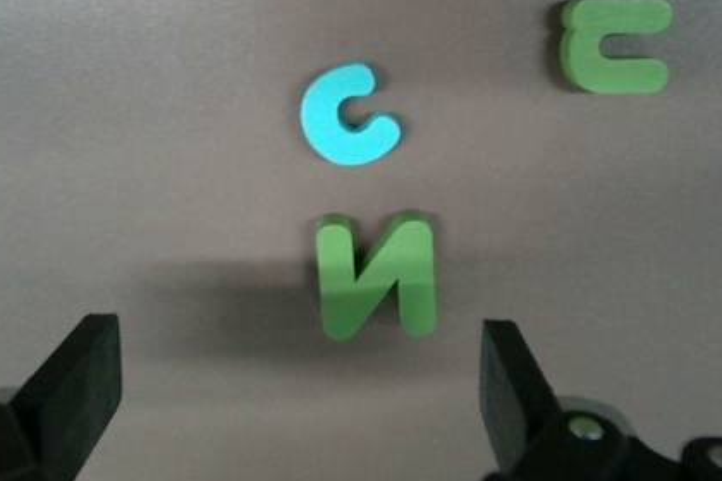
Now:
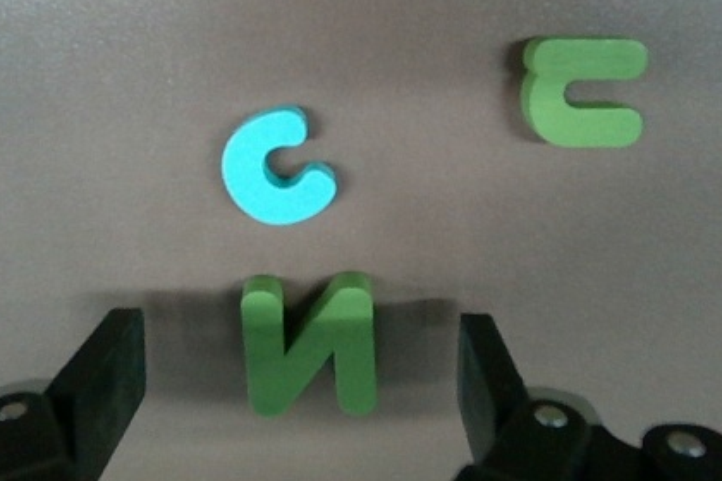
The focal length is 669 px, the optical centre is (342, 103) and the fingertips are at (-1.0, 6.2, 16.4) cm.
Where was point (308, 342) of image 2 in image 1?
[375, 271]
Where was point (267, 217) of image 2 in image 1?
[339, 158]
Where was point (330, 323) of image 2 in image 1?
[394, 255]
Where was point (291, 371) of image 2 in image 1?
[360, 297]
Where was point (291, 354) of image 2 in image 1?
[360, 281]
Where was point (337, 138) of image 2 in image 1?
[400, 89]
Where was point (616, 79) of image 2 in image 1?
[644, 34]
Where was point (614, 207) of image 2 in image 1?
[644, 149]
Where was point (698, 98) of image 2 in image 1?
[717, 52]
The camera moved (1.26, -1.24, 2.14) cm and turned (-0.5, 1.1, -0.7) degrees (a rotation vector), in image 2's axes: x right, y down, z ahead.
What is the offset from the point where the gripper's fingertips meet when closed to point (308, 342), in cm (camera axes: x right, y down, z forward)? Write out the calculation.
Match in image 1: (375, 271)
Lens distortion: small
Without the rotation = (375, 271) rotated by (0.5, -1.1, 0.7) degrees = (360, 265)
Disparity in y = 265 − 342 = -77 px
Pixels from centre = 265 − 103 = 162 px
Depth = (focal length × move down − pixels from centre × move ahead) / disparity = (669 × (-1.24) − 162 × 2.14) / (-77) = (-829.56 − 346.68) / (-77) = -1176.24 / (-77) = 15.3 cm
Right of the camera = (x − centre x) × depth / focal length = (308 − 342) × 15.3 / 669 = -0.8 cm
Down from the camera = (y − centre y) × depth / focal length = (342 − 103) × 15.3 / 669 = 5.5 cm
Offset = (right, down, depth) − fingertips = (-0.8, 5.5, 15.3) − (-1.0, 6.2, 16.4) = (0.2, -0.7, -1.1) cm
Is that point where the fingertips would close? yes
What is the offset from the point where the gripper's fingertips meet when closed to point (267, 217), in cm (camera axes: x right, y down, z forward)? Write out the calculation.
Match in image 1: (339, 158)
Lens distortion: small
Without the rotation = (339, 158) rotated by (0.5, -1.1, 0.7) degrees = (326, 152)
Disparity in y = 152 − 217 = -65 px
Pixels from centre = 152 − 103 = 49 px
Depth = (focal length × move down − pixels from centre × move ahead) / disparity = (669 × (-1.24) − 49 × 2.14) / (-65) = (-829.56 − 104.86) / (-65) = -934.42 / (-65) = 14.4 cm
Right of the camera = (x − centre x) × depth / focal length = (267 − 342) × 14.4 / 669 = -1.6 cm
Down from the camera = (y − centre y) × depth / focal length = (217 − 103) × 14.4 / 669 = 2.5 cm
Offset = (right, down, depth) − fingertips = (-1.6, 2.5, 14.4) − (-1.0, 6.2, 16.4) = (-0.6, -3.7, -2.0) cm
Is that point where the fingertips would close? no
